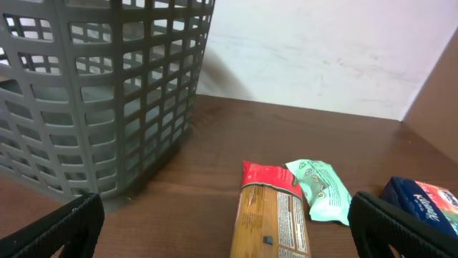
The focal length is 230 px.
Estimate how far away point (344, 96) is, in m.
0.63
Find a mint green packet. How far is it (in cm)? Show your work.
Position in the image: (328, 196)
Opposite edges: (308, 159), (337, 220)
Size in pixels = sqrt((337 - 308)^2 + (220 - 159)^2) = 68 px
Physical size ≈ 9.5 cm
Depth = focal length * physical size / size in pixels = 230 * 9.5 / 68 = 32.1 cm
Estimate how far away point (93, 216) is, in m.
0.09
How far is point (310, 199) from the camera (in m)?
0.33
